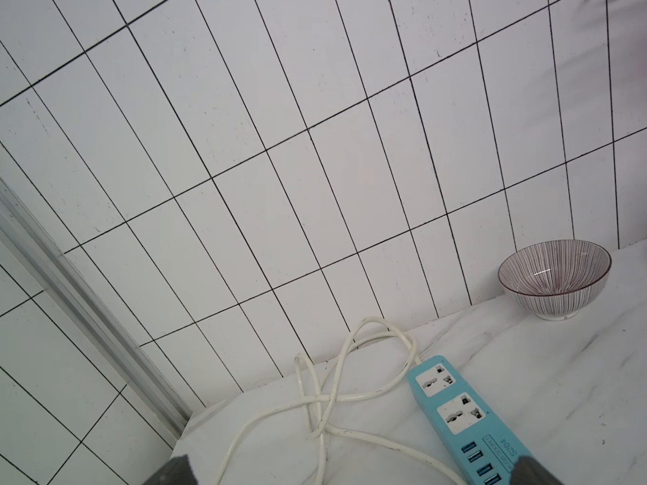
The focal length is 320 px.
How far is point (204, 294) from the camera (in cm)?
46.7
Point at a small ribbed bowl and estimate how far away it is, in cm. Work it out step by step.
Location: (552, 276)
Edges: (518, 303), (596, 244)
Size in the image = √((596 − 518)² + (303 − 244)²) = 98 px
Actual size ≈ 11.1 cm
Distance from the camera = focal length × actual size ÷ size in the image = 320 × 11.1 ÷ 98 = 36.2 cm
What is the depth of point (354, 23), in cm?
33.8
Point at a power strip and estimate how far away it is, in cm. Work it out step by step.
Location: (482, 444)
Edges: (450, 454), (502, 421)
Size in the image = √((502 − 450)² + (454 − 421)²) = 62 px
Actual size ≈ 5.0 cm
Distance from the camera = focal length × actual size ÷ size in the image = 320 × 5.0 ÷ 62 = 25.8 cm
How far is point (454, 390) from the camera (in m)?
0.313
